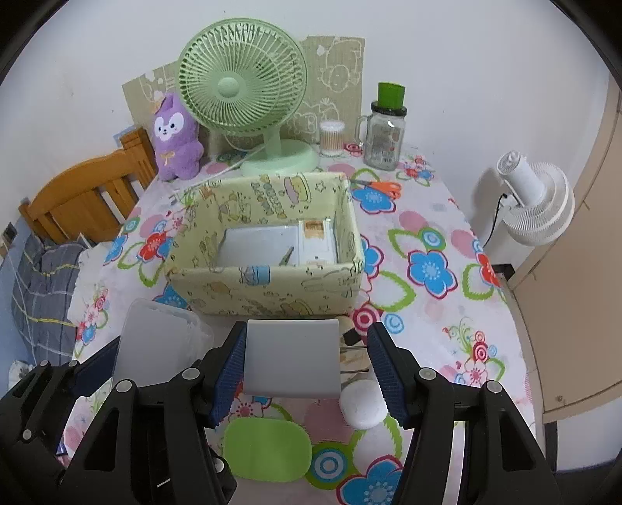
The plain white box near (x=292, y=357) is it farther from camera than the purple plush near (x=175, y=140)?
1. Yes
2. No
2
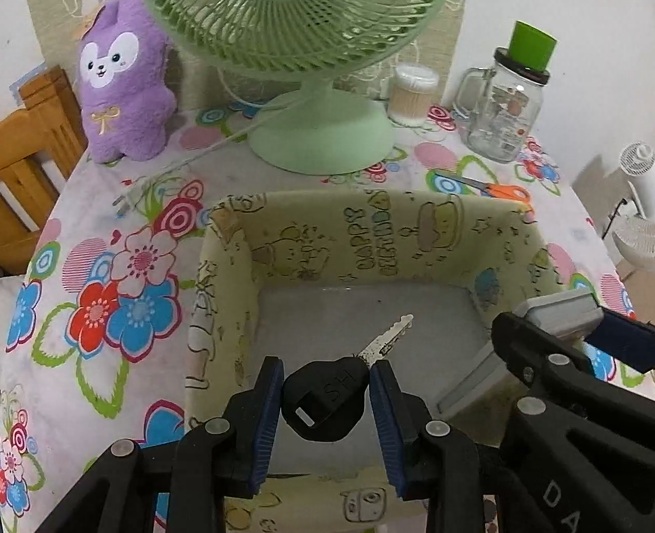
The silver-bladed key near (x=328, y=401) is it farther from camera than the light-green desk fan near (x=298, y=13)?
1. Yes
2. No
2
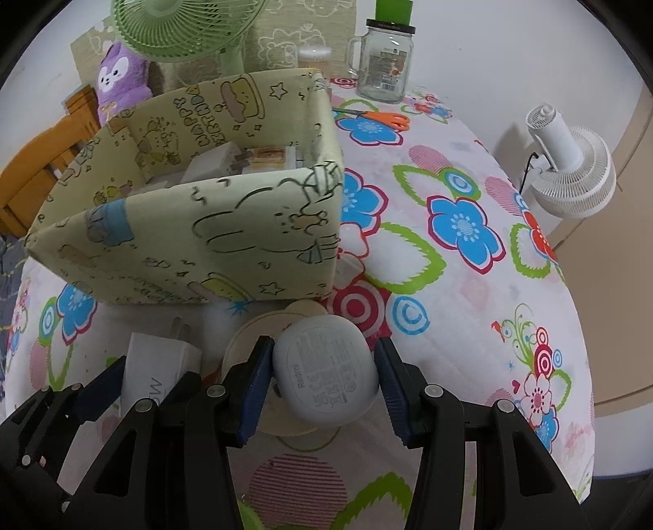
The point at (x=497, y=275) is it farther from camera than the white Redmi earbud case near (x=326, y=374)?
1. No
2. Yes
2
